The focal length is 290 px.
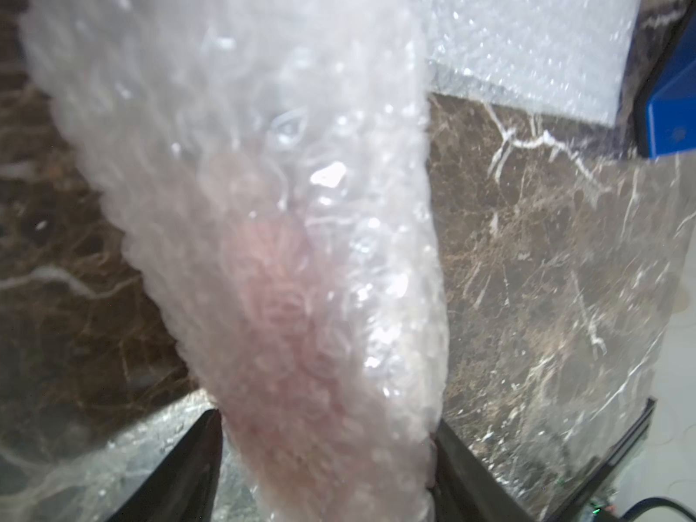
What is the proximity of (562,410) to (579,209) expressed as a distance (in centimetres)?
20.0

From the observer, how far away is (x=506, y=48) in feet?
0.524

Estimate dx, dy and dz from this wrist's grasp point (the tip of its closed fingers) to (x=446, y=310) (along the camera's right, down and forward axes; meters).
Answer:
(0.067, -0.023, 0.086)

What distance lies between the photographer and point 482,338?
211 millimetres

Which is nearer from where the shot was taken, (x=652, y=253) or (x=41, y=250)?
(x=41, y=250)

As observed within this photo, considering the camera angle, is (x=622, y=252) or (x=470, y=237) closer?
(x=470, y=237)

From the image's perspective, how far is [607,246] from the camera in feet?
1.024

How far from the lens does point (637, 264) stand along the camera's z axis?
37.7 cm

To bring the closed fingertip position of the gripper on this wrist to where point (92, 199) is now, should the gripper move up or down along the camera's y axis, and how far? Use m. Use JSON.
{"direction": "up", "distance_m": 0.067}

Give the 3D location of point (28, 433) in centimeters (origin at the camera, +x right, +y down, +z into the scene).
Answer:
(-9.3, 4.7, 7.5)

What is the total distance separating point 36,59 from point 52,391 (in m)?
0.084

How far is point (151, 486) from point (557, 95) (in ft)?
0.883

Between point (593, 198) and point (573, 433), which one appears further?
point (573, 433)

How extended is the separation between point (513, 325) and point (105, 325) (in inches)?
9.80

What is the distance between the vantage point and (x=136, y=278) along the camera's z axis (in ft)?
0.277

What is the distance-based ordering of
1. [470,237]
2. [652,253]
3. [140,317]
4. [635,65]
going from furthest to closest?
[652,253], [635,65], [470,237], [140,317]

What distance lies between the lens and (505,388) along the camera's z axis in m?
0.244

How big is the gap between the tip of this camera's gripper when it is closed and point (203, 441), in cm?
3.5

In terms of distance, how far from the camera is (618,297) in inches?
14.28

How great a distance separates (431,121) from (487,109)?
4.5 cm

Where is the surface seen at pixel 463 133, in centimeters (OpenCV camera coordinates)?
(5.9, -6.2, 16.0)

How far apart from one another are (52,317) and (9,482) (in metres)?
0.048

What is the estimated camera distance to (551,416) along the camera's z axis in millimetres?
316

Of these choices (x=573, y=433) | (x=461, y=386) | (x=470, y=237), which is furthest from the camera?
(x=573, y=433)

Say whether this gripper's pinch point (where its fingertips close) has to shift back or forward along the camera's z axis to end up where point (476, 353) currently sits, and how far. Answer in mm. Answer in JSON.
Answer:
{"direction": "forward", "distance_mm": 115}

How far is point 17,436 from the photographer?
0.242ft

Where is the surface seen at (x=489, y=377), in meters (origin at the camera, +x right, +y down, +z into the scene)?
(0.102, 0.080, 0.226)
